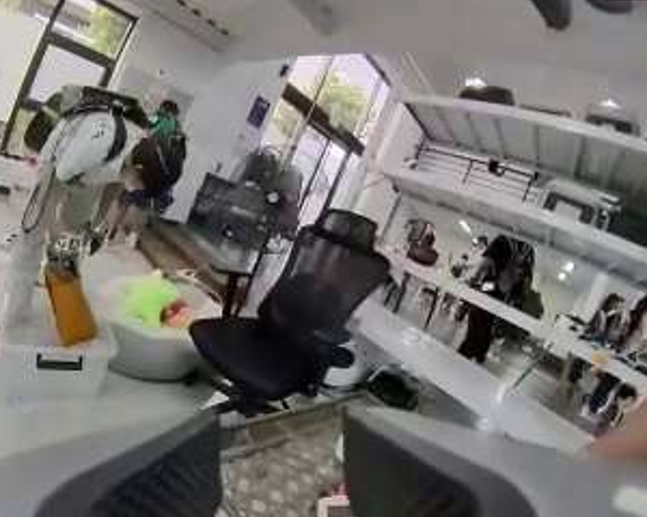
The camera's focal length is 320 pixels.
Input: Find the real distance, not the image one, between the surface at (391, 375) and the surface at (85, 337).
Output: 1.53 metres.
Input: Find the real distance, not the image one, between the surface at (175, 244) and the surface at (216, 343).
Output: 2.49 metres.
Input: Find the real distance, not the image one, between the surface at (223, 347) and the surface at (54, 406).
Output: 0.73 metres.
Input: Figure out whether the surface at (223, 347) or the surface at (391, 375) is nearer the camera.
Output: The surface at (223, 347).
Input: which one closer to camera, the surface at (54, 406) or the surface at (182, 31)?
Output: The surface at (54, 406).
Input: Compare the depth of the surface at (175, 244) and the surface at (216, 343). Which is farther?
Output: The surface at (175, 244).
